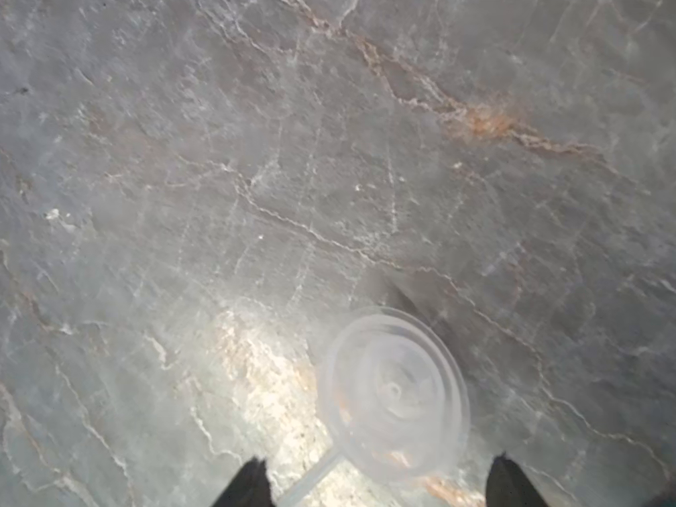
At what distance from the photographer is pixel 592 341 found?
13.2cm

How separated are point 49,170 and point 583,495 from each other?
22.5 cm

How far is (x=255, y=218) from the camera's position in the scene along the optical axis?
167 millimetres

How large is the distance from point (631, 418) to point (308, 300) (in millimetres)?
106

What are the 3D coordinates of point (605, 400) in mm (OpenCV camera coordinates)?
(81, 41, 131)

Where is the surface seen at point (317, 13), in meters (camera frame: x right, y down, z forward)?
(-0.007, -0.081, 0.161)

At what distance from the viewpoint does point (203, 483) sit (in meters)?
0.171

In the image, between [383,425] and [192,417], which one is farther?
[192,417]

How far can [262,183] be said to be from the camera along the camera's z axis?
0.545ft

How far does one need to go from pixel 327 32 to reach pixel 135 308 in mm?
121

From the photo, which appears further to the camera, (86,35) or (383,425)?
(86,35)

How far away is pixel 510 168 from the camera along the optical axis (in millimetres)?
140

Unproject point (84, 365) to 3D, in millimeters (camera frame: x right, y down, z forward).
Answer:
(-99, 40, 188)

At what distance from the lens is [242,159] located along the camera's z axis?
0.169 meters

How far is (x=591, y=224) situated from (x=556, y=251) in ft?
0.042

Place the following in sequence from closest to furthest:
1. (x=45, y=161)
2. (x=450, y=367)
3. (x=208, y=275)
(x=450, y=367), (x=208, y=275), (x=45, y=161)

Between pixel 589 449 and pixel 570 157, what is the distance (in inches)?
3.27

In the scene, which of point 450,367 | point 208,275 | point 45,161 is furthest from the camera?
point 45,161

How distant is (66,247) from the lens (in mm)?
192

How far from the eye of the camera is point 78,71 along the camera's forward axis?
0.630 feet

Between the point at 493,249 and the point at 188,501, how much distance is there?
138 mm

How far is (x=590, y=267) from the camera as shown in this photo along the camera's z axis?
0.132 m

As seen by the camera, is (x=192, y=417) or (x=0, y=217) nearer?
(x=192, y=417)
